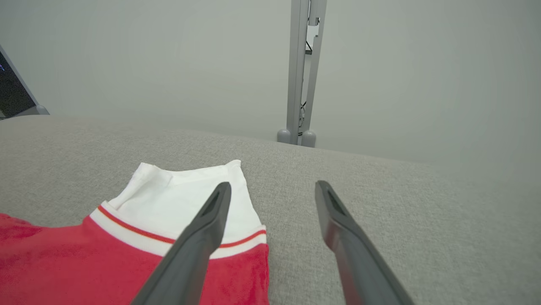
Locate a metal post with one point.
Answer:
[299,72]

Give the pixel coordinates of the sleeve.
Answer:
[185, 190]

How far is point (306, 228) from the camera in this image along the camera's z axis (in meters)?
0.185

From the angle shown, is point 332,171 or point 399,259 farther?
point 332,171

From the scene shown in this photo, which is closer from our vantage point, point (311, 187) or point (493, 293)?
point (493, 293)

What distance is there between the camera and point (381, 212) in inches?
7.85

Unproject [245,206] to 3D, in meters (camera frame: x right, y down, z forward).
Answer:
(-0.025, 0.037, 0.207)

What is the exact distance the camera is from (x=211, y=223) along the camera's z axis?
83mm

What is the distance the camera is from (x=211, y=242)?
83 millimetres

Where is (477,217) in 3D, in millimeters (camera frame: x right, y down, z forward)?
(199, 47, 192)

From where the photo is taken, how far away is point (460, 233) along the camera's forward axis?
0.177 metres

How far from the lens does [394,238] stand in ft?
0.567

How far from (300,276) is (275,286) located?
0.064ft

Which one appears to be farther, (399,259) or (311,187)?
(311,187)

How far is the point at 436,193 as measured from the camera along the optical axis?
223 millimetres

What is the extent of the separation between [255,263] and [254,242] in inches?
0.73

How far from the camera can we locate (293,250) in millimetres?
168

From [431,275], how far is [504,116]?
0.516 meters
